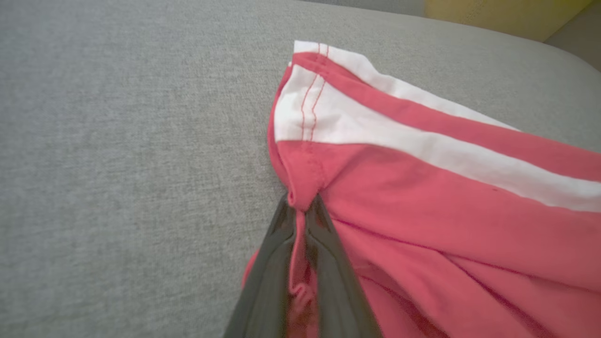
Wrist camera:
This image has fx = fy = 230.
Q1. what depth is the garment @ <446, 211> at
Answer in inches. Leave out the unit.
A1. 3.8

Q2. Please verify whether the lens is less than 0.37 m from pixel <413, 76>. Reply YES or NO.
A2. YES

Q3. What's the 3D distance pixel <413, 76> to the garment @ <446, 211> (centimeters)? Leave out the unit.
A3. 11.4

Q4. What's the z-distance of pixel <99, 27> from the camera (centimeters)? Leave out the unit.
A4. 12.6

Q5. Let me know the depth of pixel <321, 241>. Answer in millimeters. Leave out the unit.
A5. 74

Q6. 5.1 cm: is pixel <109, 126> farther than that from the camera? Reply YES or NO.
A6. YES

